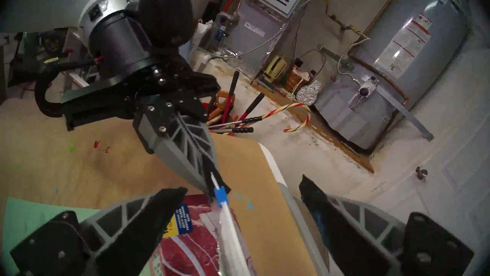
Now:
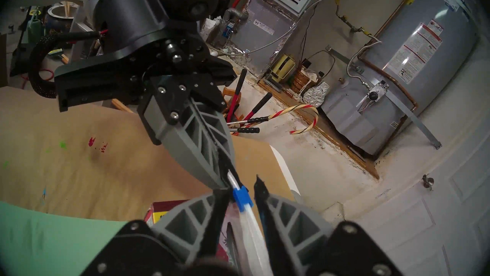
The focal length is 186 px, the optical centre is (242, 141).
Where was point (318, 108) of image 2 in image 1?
[311, 106]
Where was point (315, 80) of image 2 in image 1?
[307, 79]
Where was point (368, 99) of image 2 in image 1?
[359, 95]
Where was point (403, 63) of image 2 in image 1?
[392, 58]
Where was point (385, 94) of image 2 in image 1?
[375, 89]
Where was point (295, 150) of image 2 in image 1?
[290, 147]
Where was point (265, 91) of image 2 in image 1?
[258, 92]
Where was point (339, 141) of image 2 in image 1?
[333, 137]
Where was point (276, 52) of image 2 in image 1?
[268, 53]
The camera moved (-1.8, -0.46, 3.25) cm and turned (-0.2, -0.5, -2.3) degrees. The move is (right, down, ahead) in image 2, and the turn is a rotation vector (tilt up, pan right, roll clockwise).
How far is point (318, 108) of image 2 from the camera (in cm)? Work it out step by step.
In image 1: (311, 106)
Lens distortion: small
With the camera's turn undone = (311, 106) rotated by (0.2, 0.5, 2.3) degrees = (314, 108)
Disparity in x = 314 - 318 = -4 px, too small to triangulate
Estimated depth ≈ 151.9 cm
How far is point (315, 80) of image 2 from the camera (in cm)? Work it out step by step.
In image 1: (307, 79)
Lens distortion: small
With the camera's turn undone = (307, 79) rotated by (0.2, 0.5, 2.3) degrees = (311, 81)
Disparity in x = 311 - 315 = -4 px, too small to triangulate
Estimated depth ≈ 137.6 cm
